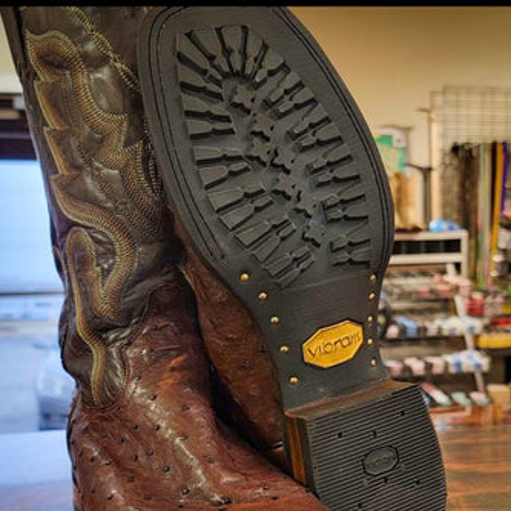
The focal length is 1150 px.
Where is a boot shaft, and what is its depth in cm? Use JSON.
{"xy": [95, 178], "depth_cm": 52.5}
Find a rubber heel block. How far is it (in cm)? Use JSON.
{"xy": [375, 465], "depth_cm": 47.5}
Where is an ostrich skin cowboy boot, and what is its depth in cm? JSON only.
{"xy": [154, 407], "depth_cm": 51.3}
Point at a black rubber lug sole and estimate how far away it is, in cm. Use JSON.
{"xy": [295, 246], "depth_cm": 47.5}
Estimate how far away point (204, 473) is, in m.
0.481
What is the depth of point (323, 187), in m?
0.484
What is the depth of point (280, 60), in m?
0.484
